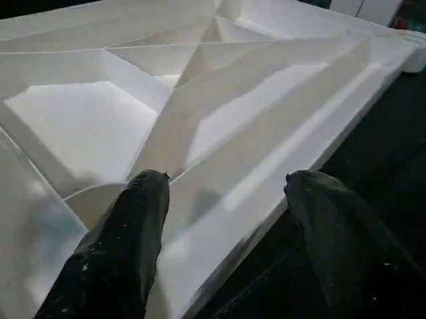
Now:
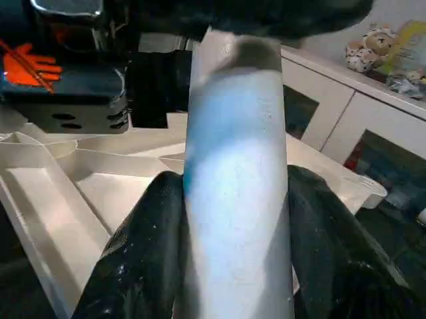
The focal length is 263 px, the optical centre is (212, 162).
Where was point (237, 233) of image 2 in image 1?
out of view
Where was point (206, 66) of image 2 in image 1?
out of view
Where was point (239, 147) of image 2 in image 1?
out of view
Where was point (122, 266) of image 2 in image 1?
on the gripper
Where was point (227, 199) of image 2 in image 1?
out of view
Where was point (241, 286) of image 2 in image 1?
out of view
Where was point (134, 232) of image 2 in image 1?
on the gripper
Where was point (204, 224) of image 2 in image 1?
out of view
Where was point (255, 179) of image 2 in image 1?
out of view
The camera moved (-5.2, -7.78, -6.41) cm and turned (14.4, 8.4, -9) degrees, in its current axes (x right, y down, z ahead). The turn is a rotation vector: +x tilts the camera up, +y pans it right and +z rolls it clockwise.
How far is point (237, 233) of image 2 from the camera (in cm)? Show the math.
Same point in image 1: out of view, so can't triangulate
Depth ≈ 8.2 cm
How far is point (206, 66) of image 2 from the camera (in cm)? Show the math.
Same point in image 1: out of view, so can't triangulate
Depth ≈ 10.8 cm
